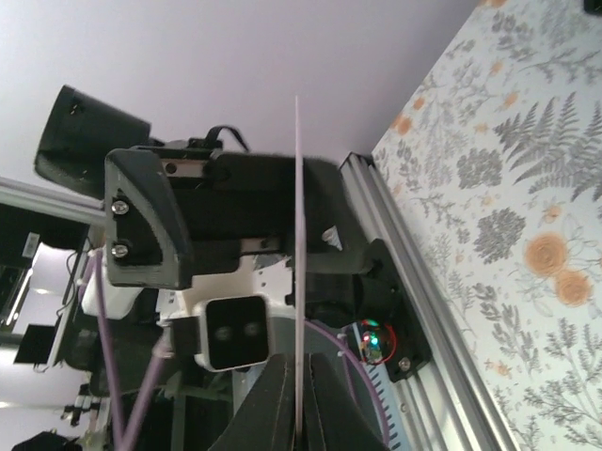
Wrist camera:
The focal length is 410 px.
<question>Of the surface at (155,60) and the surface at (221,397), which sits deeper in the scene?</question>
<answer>The surface at (221,397)</answer>
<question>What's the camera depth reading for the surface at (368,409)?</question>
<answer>Approximately 0.53 meters</answer>
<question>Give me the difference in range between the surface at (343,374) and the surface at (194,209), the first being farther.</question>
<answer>Approximately 0.37 meters</answer>
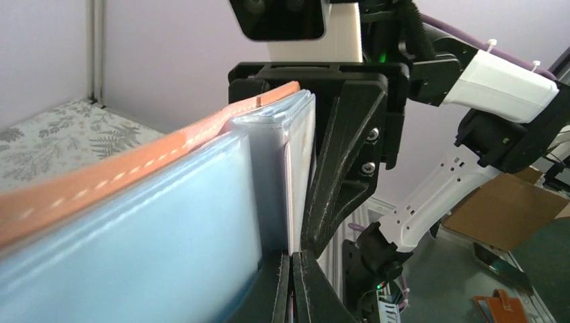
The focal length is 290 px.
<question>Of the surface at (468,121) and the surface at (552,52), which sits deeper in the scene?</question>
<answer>The surface at (552,52)</answer>
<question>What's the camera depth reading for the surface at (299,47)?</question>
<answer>Approximately 0.17 meters</answer>
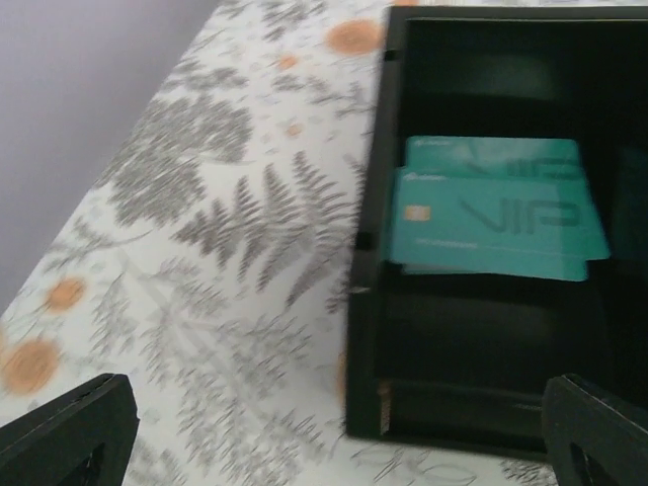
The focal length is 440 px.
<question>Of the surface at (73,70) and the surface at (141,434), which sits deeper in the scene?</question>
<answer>The surface at (73,70)</answer>
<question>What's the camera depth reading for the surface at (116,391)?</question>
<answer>Approximately 0.09 meters</answer>
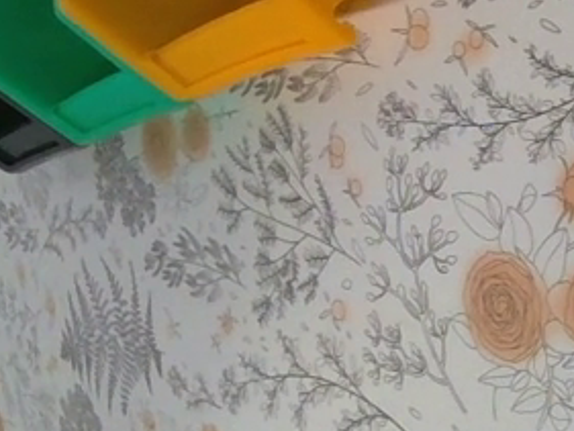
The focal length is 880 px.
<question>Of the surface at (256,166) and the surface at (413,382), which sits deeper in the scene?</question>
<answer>The surface at (256,166)</answer>
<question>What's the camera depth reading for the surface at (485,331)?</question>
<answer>Approximately 0.31 meters</answer>
